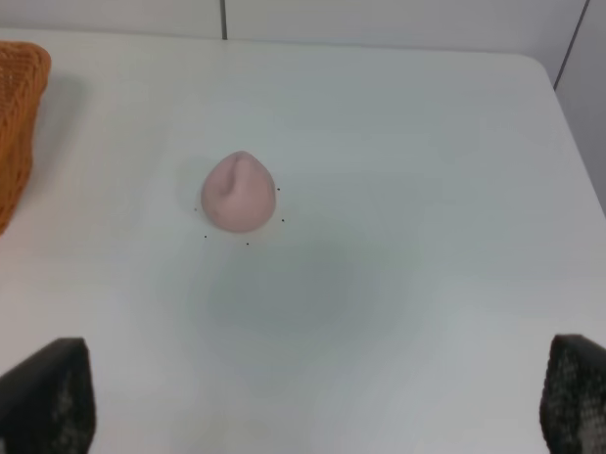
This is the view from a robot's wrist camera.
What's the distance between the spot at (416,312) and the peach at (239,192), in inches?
6.4 in

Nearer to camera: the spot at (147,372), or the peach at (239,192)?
the spot at (147,372)

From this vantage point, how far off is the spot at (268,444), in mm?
364 mm

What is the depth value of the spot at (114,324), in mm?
419 mm

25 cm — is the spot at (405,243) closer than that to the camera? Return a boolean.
false

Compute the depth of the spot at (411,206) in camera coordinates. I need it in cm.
50.2 cm

